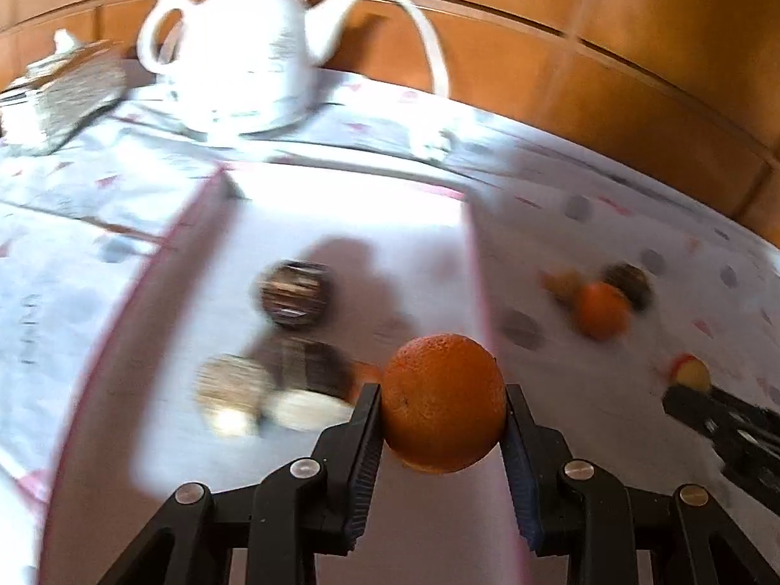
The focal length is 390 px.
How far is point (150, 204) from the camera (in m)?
0.24
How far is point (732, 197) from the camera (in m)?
0.49
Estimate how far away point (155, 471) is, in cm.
12.5
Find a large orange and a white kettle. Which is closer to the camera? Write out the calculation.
Large orange: at (444, 399), depth ≈ 9.8 cm
White kettle: at (253, 46), depth ≈ 27.4 cm
Depths: 9.8 < 27.4
Answer: large orange
